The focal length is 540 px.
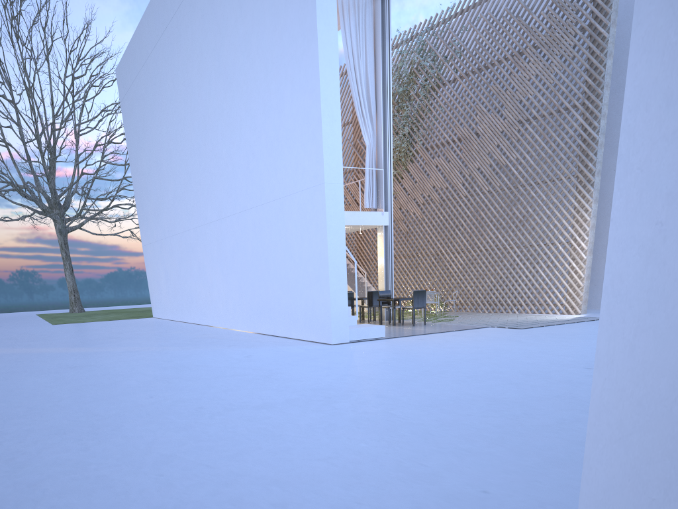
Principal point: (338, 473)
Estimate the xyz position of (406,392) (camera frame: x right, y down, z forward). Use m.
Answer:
(0.36, -0.44, 2.95)

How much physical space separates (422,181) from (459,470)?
8544mm

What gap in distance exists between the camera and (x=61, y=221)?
46.6 feet

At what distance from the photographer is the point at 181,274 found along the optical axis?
9053 mm

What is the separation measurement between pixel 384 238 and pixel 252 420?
578 cm

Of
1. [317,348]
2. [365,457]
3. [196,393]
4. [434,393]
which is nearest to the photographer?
[365,457]

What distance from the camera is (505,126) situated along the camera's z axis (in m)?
7.43

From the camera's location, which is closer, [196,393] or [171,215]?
[196,393]

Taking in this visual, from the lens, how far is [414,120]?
8640mm

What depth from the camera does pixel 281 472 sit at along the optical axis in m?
1.81

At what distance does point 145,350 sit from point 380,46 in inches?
187

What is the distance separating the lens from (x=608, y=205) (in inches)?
300

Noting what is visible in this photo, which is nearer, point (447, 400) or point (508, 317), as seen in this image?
point (447, 400)

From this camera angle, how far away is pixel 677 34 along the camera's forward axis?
54cm

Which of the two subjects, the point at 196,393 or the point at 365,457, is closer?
the point at 365,457

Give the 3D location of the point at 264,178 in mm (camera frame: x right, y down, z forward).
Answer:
(-783, -3098, 5724)

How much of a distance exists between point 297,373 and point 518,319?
14.2 ft

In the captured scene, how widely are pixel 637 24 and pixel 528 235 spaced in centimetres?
788

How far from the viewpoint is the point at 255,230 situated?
6.17 meters

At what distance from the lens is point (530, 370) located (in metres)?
3.44

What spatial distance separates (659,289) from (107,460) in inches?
74.1

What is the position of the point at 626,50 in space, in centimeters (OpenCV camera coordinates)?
(369, -543, 700)

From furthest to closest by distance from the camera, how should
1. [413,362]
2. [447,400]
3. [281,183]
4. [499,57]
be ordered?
[499,57] → [281,183] → [413,362] → [447,400]
